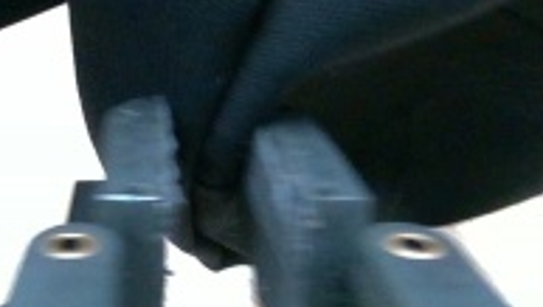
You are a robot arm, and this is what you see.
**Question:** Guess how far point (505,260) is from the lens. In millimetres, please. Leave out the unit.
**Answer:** 247

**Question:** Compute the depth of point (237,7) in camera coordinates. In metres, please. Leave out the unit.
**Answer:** 0.10

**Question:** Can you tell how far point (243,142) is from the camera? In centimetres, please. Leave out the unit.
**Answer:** 9

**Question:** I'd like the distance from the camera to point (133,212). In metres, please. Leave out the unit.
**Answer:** 0.08

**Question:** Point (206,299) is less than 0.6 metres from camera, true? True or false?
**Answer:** true

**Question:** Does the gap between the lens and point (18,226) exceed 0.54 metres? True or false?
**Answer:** false

